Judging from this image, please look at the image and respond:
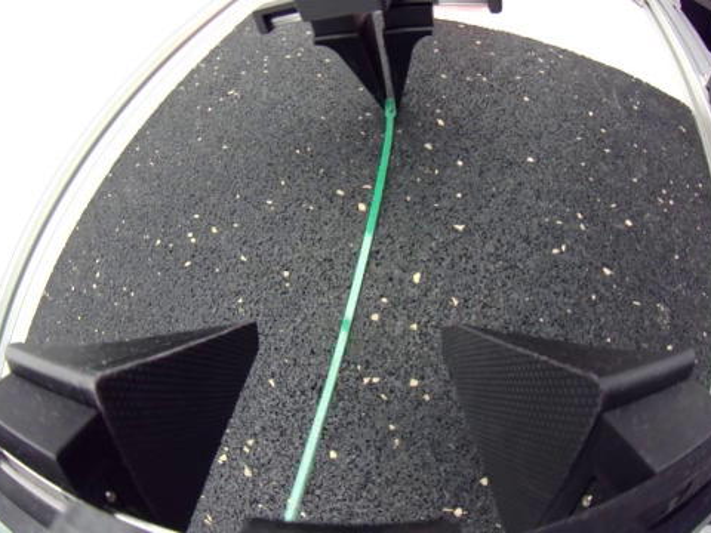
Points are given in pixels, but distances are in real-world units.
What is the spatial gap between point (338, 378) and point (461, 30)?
338 mm

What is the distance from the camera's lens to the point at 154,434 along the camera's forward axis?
5.1 cm

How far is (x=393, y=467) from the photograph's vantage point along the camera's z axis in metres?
0.156

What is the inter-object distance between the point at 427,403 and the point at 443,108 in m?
0.208

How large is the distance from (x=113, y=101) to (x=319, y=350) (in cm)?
43.5

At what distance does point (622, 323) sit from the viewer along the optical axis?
0.504ft

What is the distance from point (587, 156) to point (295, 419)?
10.41 inches

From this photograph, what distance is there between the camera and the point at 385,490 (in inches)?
5.94

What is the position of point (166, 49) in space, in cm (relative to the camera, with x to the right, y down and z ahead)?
(-27.9, -31.4, 36.0)

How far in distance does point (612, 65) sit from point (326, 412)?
1.321 ft

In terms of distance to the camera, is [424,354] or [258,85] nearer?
[424,354]

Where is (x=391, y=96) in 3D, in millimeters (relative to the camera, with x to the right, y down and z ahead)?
(29, -132, 237)

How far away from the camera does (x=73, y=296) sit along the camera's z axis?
0.243 metres

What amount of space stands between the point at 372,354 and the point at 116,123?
44.8 centimetres

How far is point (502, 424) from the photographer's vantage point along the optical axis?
2.58 inches

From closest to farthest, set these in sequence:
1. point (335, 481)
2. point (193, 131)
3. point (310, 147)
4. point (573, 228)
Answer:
1. point (335, 481)
2. point (573, 228)
3. point (310, 147)
4. point (193, 131)

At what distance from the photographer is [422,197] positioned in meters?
0.209

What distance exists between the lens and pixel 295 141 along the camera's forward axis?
24.8 cm

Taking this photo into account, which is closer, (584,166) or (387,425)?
(387,425)

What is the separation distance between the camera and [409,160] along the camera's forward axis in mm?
221

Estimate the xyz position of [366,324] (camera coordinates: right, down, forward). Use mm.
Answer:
(6, 33, 187)

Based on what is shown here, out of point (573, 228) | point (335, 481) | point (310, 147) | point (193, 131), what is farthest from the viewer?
point (193, 131)
